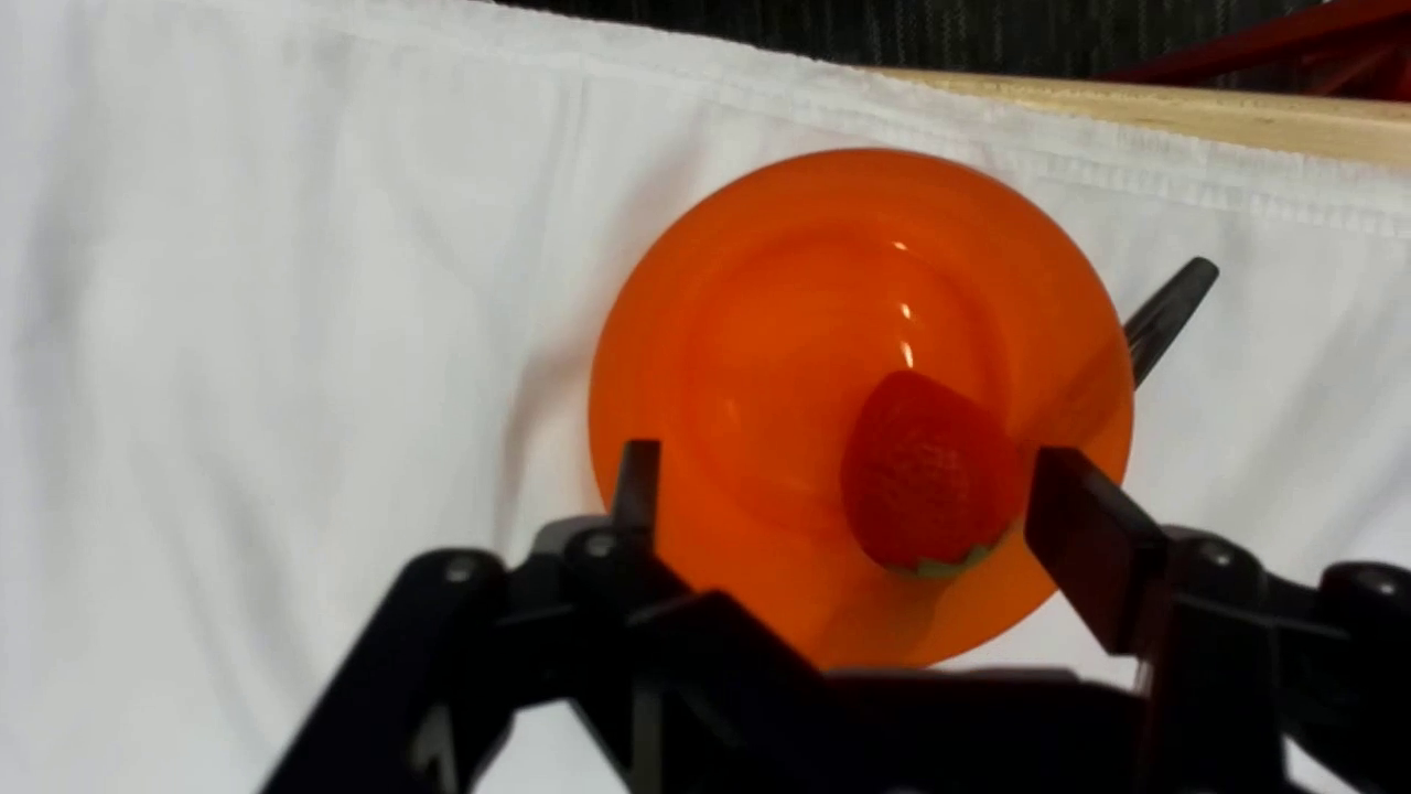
Turned upside down by a half turn, would the image show the red strawberry at pixel (933,475) in its left half? -> yes
Which way should the red strawberry at pixel (933,475) slide to reach the nearer side edge of the photo, right or left? -> right
